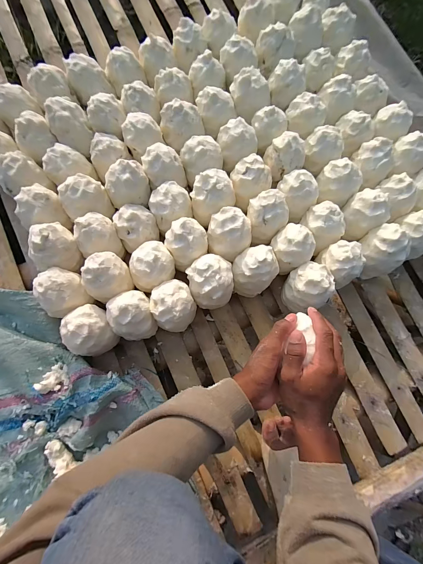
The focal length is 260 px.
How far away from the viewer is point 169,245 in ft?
1.591

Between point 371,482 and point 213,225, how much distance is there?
0.568 metres

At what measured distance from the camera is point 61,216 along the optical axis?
49.7 cm

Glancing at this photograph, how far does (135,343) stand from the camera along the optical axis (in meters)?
0.538

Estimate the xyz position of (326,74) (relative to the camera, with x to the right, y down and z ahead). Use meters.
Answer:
(0.248, -0.447, 0.561)

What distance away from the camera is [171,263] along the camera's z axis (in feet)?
1.576

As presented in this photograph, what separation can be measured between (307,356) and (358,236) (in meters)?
0.313

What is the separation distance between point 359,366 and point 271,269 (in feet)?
0.965

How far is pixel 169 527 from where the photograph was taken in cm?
14.4

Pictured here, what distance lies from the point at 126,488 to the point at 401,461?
59.1cm

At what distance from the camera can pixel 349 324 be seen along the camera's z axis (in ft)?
1.871

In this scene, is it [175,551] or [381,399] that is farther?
[381,399]

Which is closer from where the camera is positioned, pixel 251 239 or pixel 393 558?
pixel 393 558

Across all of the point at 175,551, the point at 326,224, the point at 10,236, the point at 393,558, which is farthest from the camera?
the point at 10,236

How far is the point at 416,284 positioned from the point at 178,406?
1.955 ft

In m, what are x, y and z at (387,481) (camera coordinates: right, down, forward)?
(0.330, 0.372, 0.486)

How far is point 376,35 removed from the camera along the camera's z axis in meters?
0.614

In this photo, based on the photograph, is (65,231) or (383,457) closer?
(65,231)

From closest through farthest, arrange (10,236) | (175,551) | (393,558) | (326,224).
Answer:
(175,551), (393,558), (326,224), (10,236)

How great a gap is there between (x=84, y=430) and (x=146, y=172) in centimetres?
48.4

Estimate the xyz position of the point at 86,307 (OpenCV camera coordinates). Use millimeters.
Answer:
(-216, 44, 449)

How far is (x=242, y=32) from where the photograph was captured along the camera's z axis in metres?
0.571

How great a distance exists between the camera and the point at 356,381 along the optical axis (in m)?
0.544
